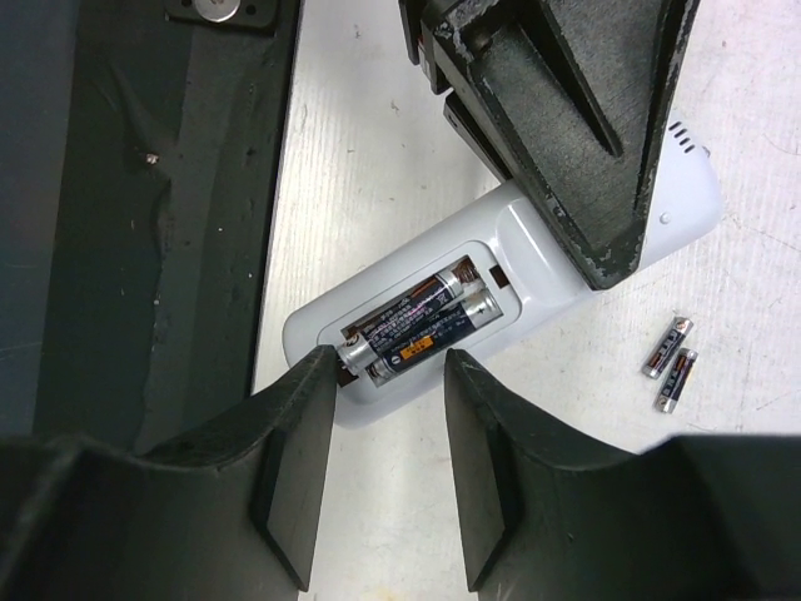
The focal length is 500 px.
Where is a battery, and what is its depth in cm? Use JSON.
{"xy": [673, 337], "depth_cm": 30.6}
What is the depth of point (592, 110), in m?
0.12
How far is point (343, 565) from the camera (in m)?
0.32
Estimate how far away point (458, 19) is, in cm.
11.3
